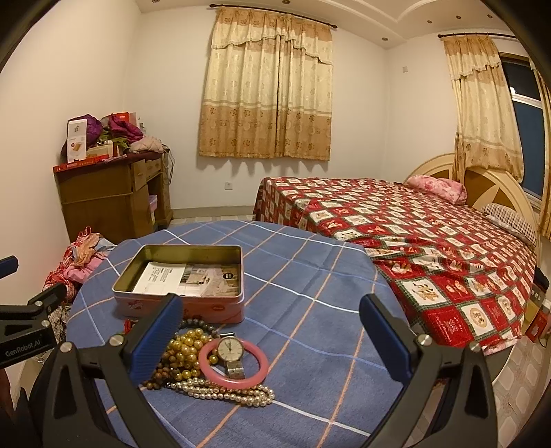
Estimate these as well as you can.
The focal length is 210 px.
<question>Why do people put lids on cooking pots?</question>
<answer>A lid keeps heat and steam in, so food cooks faster.</answer>
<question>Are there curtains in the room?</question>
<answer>Yes, there are patterned curtains hanging in the room.</answer>
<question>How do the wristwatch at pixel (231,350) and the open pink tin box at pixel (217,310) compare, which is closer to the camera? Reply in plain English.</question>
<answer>It's the wristwatch.</answer>
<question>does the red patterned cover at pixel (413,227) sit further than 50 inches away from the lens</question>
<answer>no</answer>
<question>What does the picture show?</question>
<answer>A robot gripper faces a table with a blue checked cloth, holding an open tin, beads and a watch, with a bed and curtained windows behind.</answer>
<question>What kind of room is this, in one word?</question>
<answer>Bedroom</answer>
